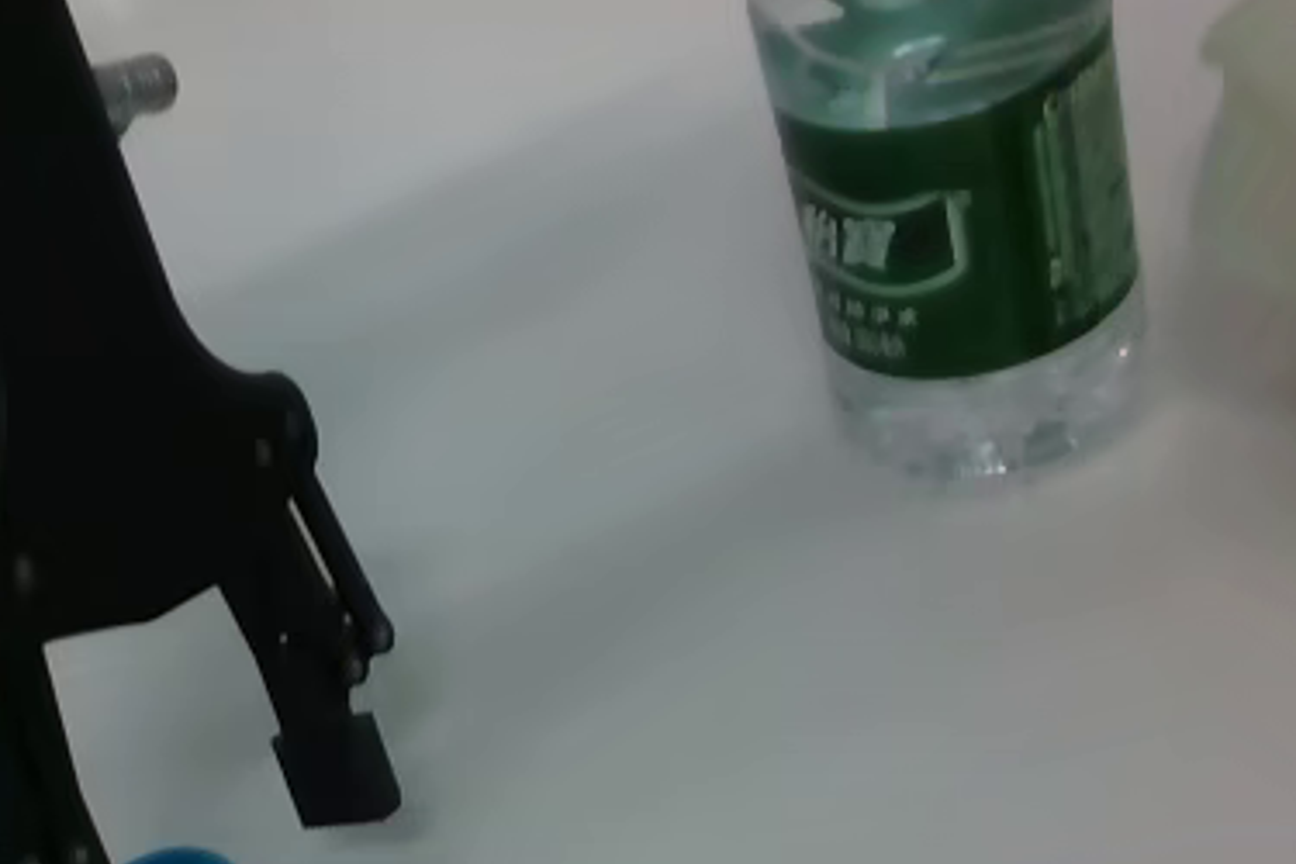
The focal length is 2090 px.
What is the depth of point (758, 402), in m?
0.447
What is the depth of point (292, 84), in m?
0.637
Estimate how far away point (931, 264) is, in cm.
36.7
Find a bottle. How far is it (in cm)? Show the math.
Pixel: (934, 43)
Endpoints: (795, 205), (1125, 170)
Apparent size = √((1125 - 795)² + (205 - 170)²) = 332 px
Real size ≈ 5.6 cm
Depth = focal length × real size / apparent size = 2090 × 5.6 / 332 = 35.3 cm
